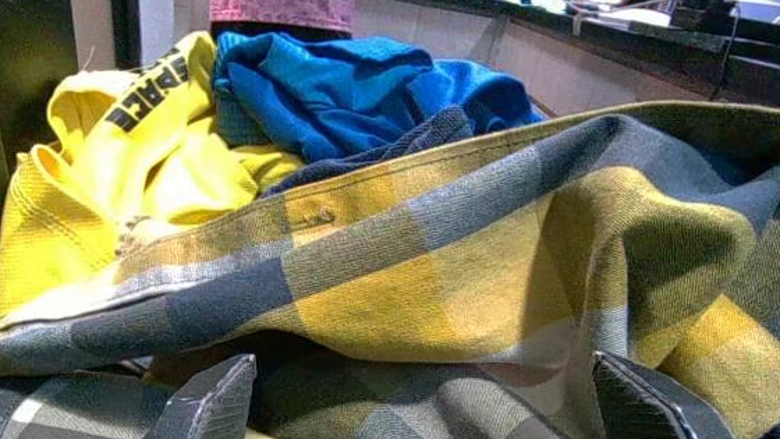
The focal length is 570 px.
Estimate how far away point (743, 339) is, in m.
0.122
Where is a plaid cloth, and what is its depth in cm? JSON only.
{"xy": [458, 276], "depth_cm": 14.0}
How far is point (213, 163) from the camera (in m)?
0.338
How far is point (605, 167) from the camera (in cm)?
12.9
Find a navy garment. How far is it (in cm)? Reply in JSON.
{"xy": [332, 101], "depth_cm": 33.5}
